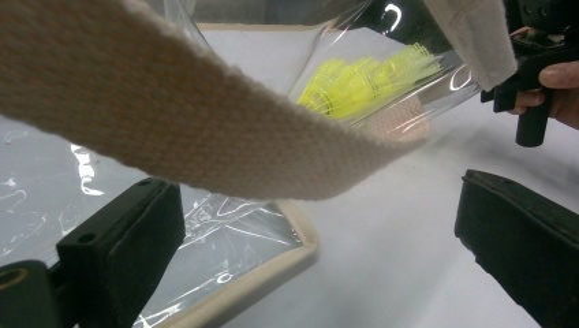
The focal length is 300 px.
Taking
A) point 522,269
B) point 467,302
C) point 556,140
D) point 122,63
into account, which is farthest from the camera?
point 556,140

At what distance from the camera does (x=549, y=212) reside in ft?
0.216

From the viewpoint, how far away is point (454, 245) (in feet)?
0.687

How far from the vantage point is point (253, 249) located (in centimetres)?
16.8

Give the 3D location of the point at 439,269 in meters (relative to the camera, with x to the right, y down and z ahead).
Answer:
(0.096, 0.068, 0.190)

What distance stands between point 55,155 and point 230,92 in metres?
0.210

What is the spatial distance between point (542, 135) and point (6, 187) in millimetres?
442

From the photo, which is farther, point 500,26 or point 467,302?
point 467,302

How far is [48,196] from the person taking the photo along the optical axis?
0.167 meters

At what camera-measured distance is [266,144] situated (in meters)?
0.045

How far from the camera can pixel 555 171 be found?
0.333m

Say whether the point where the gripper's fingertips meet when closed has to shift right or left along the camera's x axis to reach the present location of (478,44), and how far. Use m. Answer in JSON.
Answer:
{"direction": "right", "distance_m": 0.040}

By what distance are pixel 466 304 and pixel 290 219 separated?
11.7 centimetres

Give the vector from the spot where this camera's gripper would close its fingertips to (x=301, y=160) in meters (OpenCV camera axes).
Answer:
(-0.008, -0.008, -0.063)

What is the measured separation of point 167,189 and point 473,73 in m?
0.099

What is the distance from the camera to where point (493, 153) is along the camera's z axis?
33.1cm

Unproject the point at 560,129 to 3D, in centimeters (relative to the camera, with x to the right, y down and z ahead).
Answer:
(40.8, -5.3, 44.3)

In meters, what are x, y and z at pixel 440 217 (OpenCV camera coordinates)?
(0.117, 0.042, 0.229)

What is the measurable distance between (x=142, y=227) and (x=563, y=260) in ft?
0.294

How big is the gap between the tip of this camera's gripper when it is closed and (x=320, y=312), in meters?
0.078

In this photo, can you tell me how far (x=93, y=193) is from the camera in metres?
0.175

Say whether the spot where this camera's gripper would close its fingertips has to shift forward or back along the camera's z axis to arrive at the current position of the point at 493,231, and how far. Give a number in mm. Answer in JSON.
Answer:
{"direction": "back", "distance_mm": 38}

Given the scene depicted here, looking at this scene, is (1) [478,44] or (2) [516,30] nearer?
(1) [478,44]

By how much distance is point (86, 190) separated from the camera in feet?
0.575

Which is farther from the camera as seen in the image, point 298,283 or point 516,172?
point 516,172

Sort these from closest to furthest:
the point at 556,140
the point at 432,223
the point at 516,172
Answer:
1. the point at 432,223
2. the point at 516,172
3. the point at 556,140

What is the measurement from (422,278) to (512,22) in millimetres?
248
